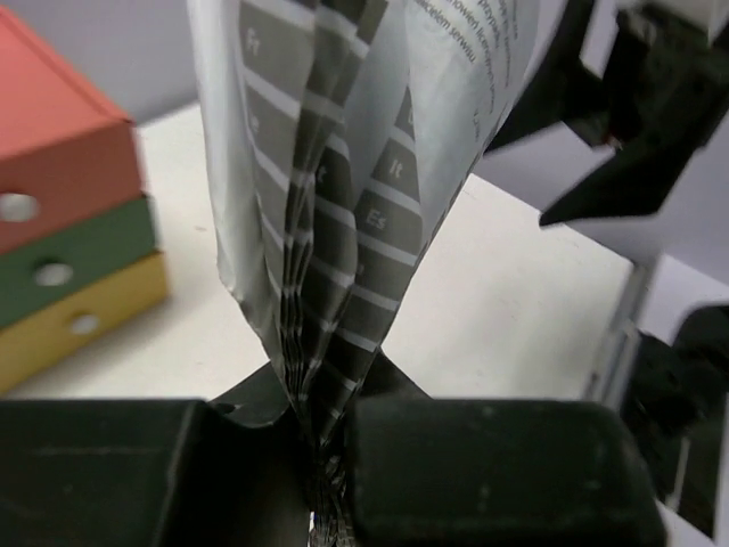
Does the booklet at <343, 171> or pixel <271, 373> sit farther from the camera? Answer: pixel <271, 373>
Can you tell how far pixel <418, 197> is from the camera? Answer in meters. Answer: ~0.08 m
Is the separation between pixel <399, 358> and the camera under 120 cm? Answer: yep
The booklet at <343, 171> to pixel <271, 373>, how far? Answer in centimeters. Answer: ~5 cm
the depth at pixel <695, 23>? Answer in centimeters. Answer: ~26 cm
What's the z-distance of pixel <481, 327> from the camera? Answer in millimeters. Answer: ~541 mm
